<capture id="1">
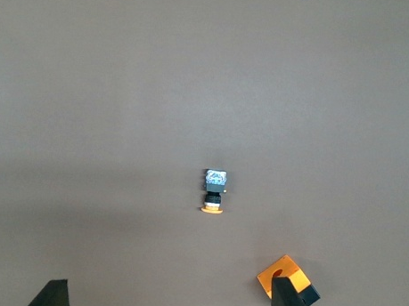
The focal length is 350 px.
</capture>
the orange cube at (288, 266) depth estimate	62 centimetres.
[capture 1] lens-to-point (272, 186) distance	65 centimetres.
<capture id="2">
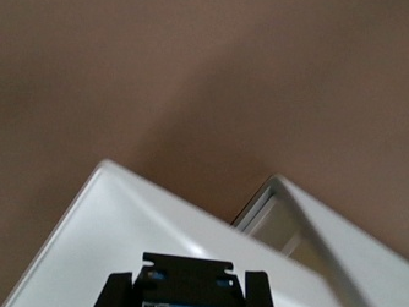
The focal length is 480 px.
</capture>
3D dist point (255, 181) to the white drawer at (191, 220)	19 centimetres.
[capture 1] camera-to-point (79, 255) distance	63 centimetres.
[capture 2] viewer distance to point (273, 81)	42 centimetres.
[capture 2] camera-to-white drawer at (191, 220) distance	27 centimetres.
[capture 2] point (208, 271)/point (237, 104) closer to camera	Point (208, 271).
